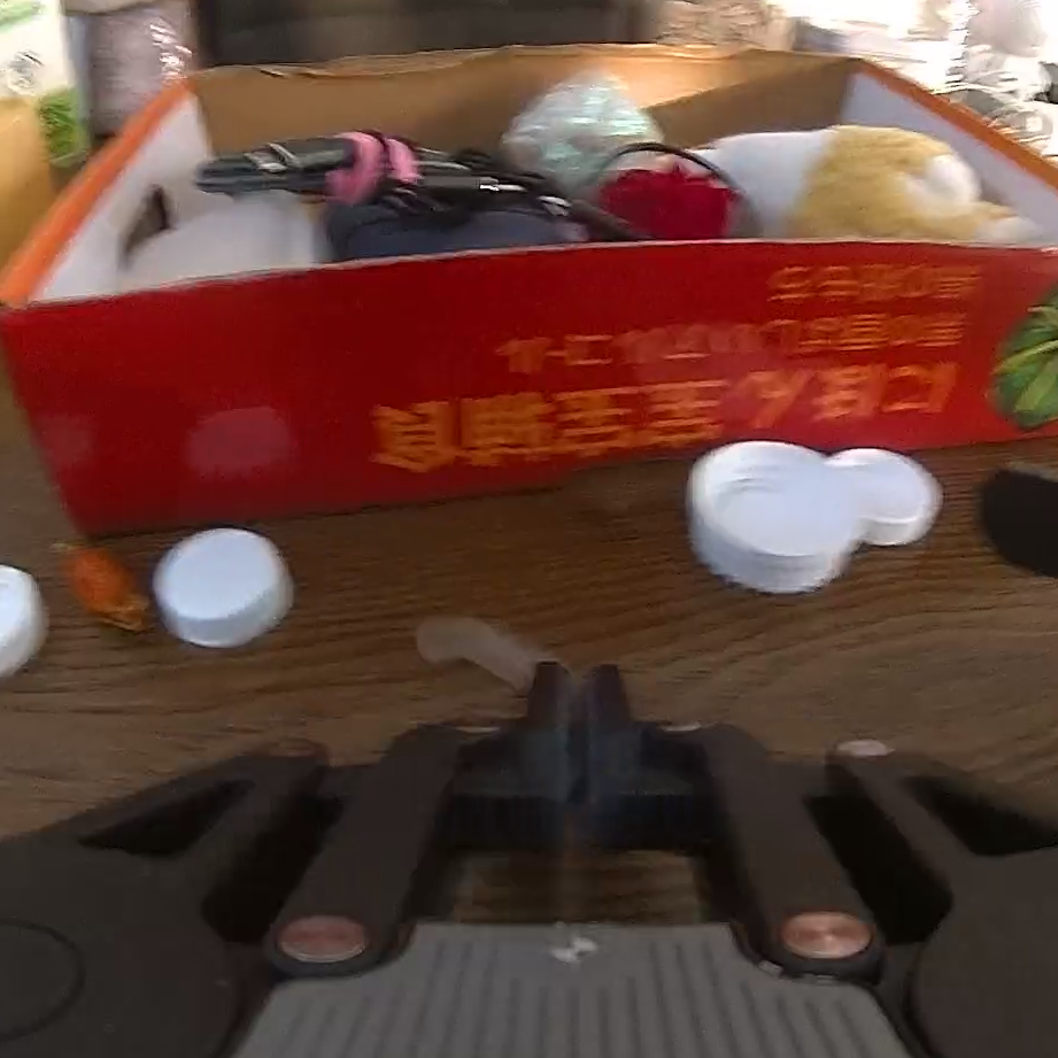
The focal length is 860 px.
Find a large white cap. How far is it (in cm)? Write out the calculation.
Location: (767, 516)
Edge pixels: (690, 517), (863, 517)
Apparent size = 863 - 690 = 173 px
Actual size ≈ 4.2 cm
Depth = focal length × actual size / apparent size = 860 × 4.2 / 173 = 20.9 cm
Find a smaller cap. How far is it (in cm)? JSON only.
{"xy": [888, 493], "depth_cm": 21.3}
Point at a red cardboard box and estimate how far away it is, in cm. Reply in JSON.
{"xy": [584, 390], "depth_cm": 20.1}
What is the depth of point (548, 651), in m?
0.183
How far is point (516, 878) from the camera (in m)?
0.143
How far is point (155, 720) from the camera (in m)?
0.163
